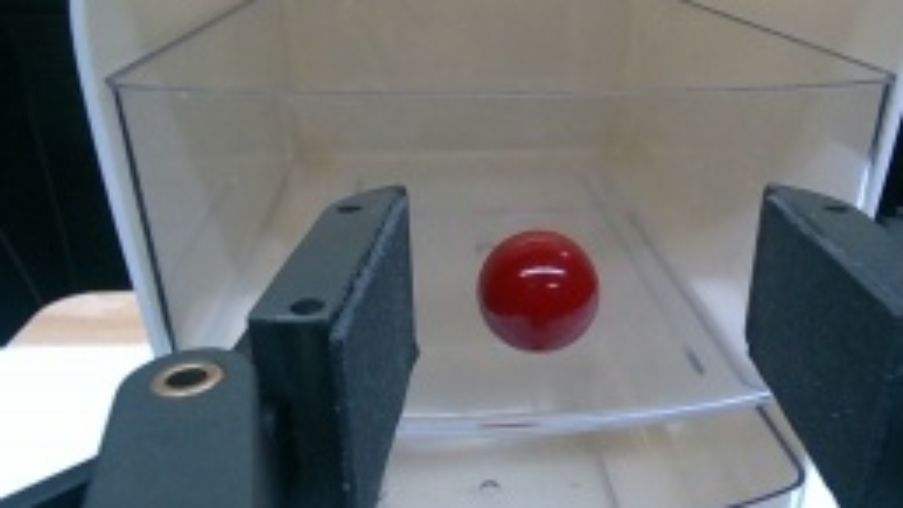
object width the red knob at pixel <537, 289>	16 mm
